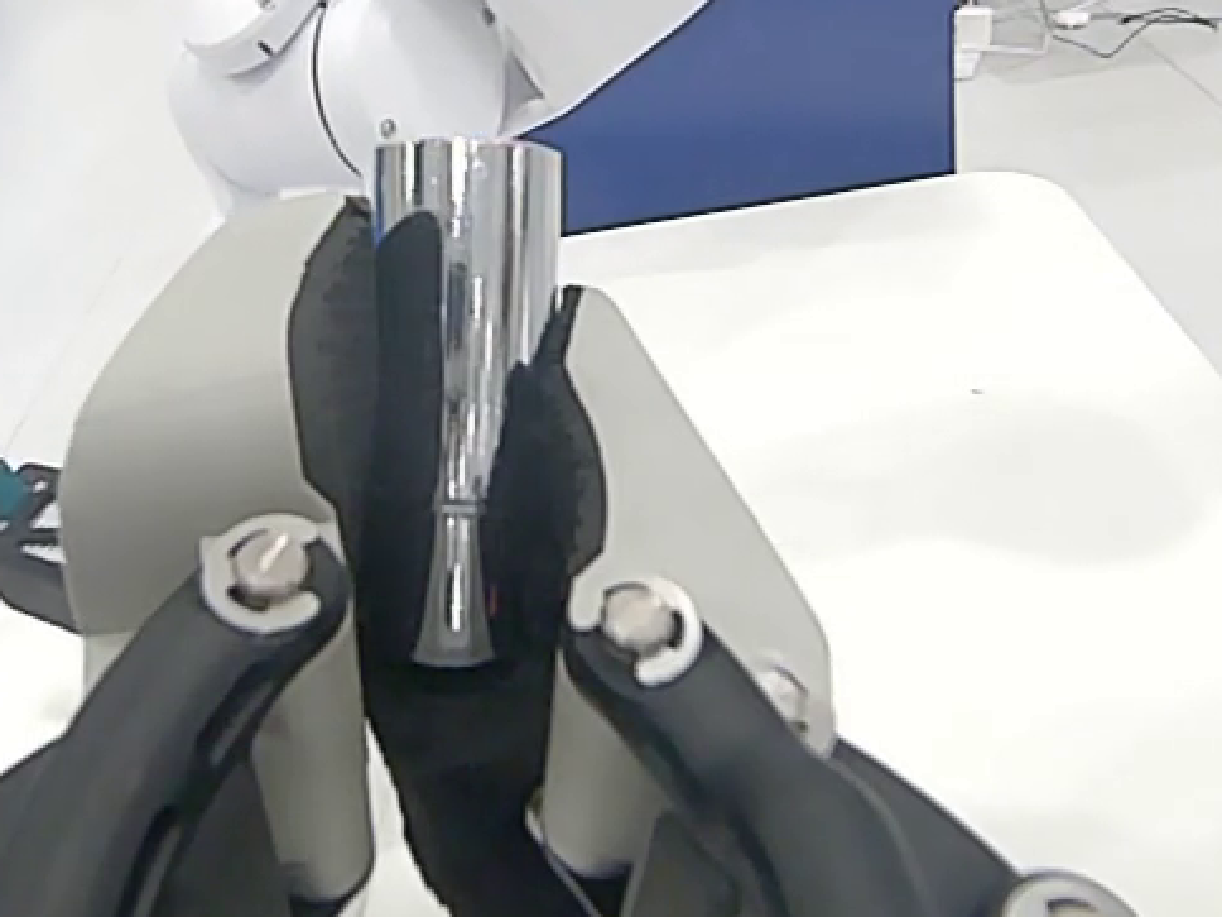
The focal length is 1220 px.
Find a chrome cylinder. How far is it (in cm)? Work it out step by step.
Pixel: (488, 195)
Edge pixels: (467, 140), (467, 663)
Size in pixels = 663 - 140 = 523 px
Physical size ≈ 5.2 cm
Depth = focal length · physical size / size in pixels = 1220 · 5.2 / 523 = 12.1 cm
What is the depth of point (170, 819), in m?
0.08
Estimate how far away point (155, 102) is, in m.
3.16
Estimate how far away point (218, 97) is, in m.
0.40
